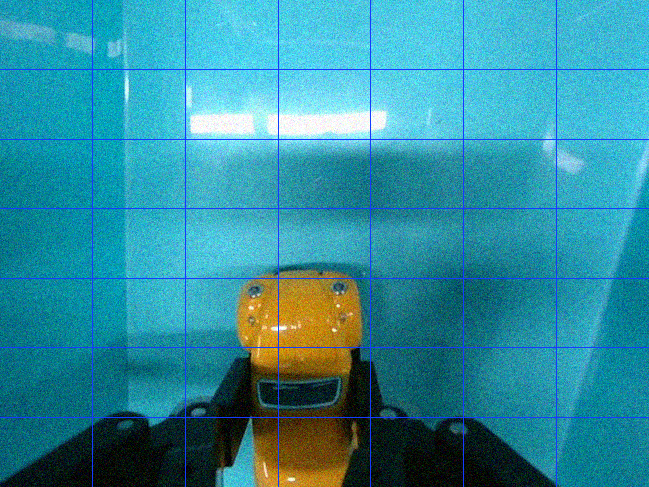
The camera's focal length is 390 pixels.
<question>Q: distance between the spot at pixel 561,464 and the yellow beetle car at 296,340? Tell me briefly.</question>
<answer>roughly 16.5 centimetres</answer>
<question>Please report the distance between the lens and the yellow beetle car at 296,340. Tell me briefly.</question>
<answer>13.8 centimetres, roughly.</answer>
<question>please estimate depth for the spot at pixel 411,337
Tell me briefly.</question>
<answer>It's about 19.1 centimetres away.</answer>
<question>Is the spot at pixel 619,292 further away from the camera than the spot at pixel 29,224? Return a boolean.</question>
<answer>true</answer>
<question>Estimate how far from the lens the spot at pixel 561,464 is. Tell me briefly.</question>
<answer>Around 20.1 centimetres.</answer>
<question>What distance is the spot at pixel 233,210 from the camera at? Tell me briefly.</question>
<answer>It's roughly 18.1 centimetres from the lens.</answer>
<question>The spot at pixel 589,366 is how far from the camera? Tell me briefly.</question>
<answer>Roughly 18.7 centimetres from the viewpoint.</answer>
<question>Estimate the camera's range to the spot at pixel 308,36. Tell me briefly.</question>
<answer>Estimated at 16.3 centimetres.</answer>
